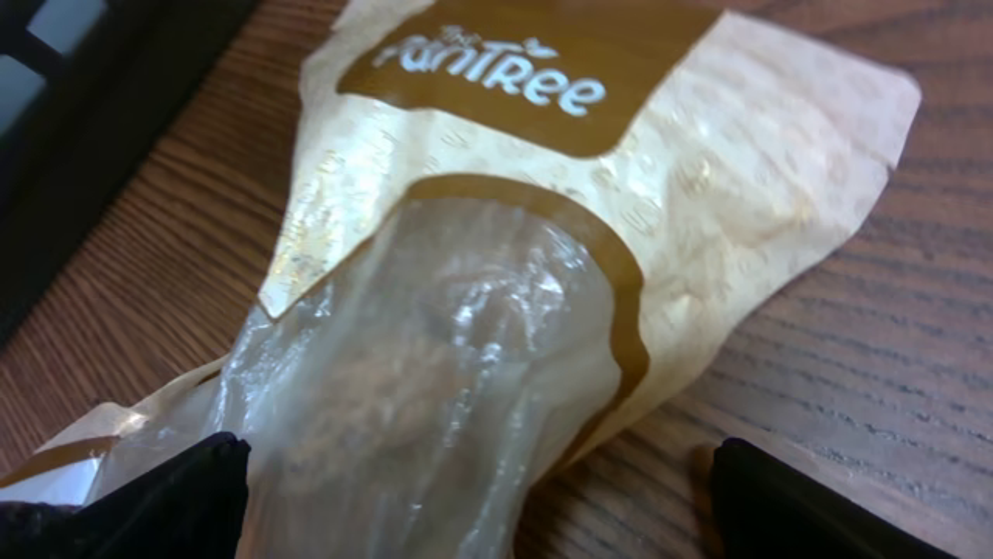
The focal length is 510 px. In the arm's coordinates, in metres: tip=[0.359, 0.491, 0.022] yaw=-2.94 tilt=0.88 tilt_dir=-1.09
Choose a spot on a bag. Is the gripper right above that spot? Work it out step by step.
Bag: pixel (512, 264)
Going straight down, the gripper lands at: (491, 462)
Gap right in the picture ≈ 0.011 m
Gap up in the picture ≈ 0.032 m
Picture right, in the arm's axes = (cos(yaw), sin(yaw)) = (cos(-2.94), sin(-2.94)) = (-0.980, -0.200)
Picture up, in the arm's axes = (-sin(yaw), cos(yaw)) = (0.200, -0.980)
Move = gap right × picture right + gap up × picture up = 0.011 × (-0.980, -0.200) + 0.032 × (0.200, -0.980) = (-0.004, -0.034) m
New position = tip + move = (0.359, 0.491) + (-0.004, -0.034) = (0.355, 0.457) m
Length of the move = √((-0.004)² + (-0.034)²) = 0.034 m
Lined up (within 0.02 m)? 0.034 ≥ 0.02, so no
